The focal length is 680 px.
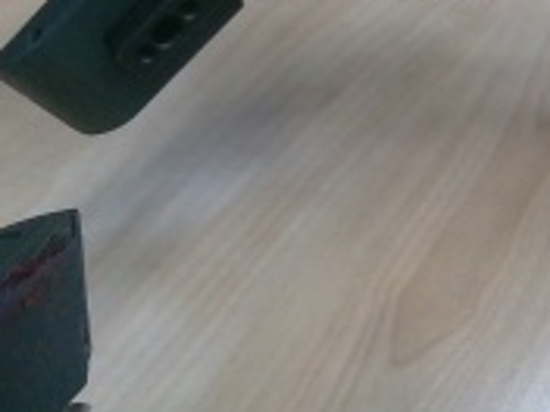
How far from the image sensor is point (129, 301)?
207 mm

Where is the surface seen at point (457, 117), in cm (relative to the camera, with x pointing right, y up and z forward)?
(7.3, 3.5, 27.1)

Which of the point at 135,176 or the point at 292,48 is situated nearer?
the point at 135,176

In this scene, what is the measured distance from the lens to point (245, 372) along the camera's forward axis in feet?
0.642

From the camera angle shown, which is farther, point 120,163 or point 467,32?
point 467,32

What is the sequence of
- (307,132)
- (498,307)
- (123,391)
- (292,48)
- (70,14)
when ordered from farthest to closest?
(292,48) → (307,132) → (498,307) → (123,391) → (70,14)

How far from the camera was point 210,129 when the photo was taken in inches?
10.04

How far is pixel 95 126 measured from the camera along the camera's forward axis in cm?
12.6

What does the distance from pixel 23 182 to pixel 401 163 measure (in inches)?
5.29

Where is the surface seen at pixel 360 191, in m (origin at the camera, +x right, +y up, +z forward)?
(0.031, 0.005, 0.242)

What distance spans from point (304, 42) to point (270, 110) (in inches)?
1.79

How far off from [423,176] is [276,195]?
5.6 centimetres

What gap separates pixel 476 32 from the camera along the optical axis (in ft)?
1.004

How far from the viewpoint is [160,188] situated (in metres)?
0.236

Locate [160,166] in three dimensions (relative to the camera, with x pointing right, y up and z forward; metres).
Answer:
(-0.040, 0.014, 0.242)

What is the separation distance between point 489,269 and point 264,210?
78mm

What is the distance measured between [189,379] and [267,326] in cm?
2.9

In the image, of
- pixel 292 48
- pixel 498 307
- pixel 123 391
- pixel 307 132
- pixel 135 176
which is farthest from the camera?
pixel 292 48

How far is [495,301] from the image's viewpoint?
218 millimetres

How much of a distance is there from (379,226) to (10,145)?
5.23 inches

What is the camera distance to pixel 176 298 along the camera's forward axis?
210 mm

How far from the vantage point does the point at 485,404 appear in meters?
0.195

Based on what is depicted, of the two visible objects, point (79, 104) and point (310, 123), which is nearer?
point (79, 104)
